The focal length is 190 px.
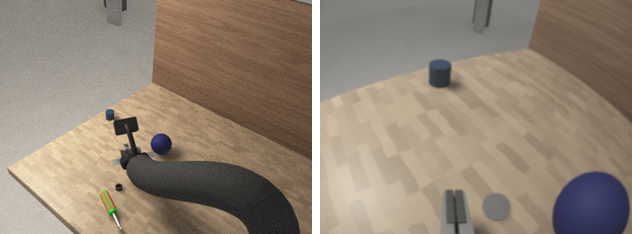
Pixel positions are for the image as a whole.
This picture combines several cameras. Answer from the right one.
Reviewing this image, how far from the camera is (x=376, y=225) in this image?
0.113 meters

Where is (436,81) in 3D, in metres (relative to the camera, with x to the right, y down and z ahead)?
(-0.052, -0.048, 0.247)

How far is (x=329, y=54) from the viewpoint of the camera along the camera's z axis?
1.672 m

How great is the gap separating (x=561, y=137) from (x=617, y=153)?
10.9 centimetres

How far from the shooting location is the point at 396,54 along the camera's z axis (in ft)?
5.775

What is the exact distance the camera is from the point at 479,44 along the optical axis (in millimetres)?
2274

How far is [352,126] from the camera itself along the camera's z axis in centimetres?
17.8

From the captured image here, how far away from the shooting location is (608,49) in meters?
0.311

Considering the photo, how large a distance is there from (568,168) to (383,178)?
0.628 ft

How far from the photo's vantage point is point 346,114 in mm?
189

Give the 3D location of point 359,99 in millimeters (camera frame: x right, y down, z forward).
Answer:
(-150, -25, 211)

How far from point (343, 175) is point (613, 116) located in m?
0.426

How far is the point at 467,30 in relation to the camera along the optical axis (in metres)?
2.669

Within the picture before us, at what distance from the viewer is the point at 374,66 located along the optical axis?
5.028 feet

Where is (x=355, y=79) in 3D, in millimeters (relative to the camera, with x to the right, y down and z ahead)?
(-997, -332, 1347)

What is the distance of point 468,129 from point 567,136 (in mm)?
133

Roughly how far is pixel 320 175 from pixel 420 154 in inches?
4.04
